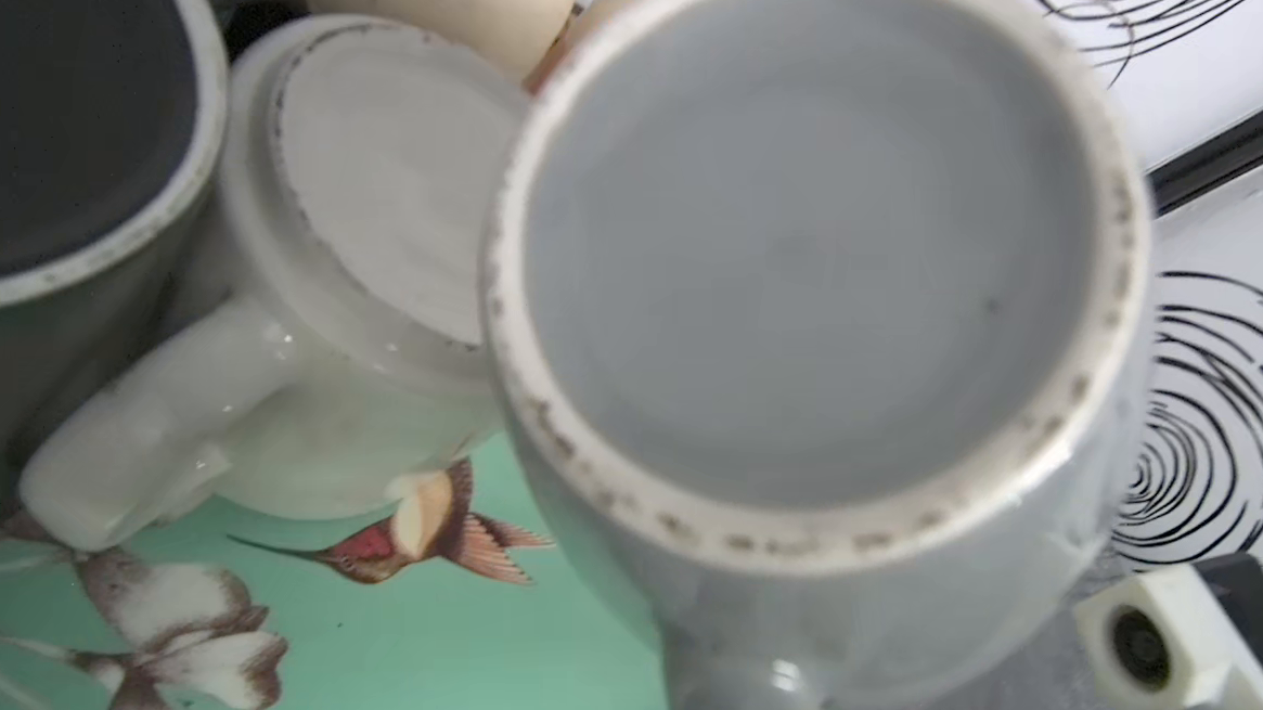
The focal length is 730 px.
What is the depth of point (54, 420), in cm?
11.5
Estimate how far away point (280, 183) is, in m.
0.119
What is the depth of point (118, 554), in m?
0.151
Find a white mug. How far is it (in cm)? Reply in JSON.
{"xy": [317, 397], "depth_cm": 13.0}
